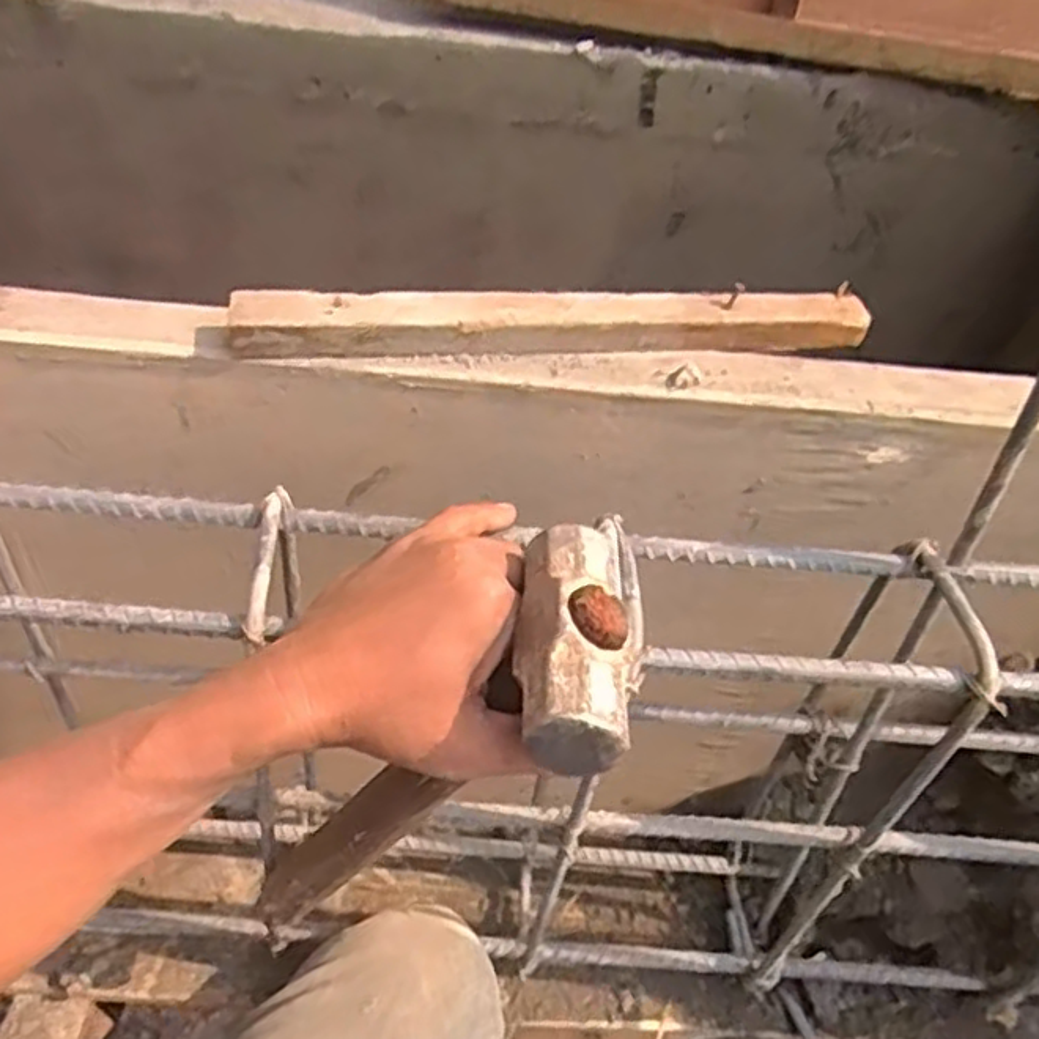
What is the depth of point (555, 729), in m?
0.410
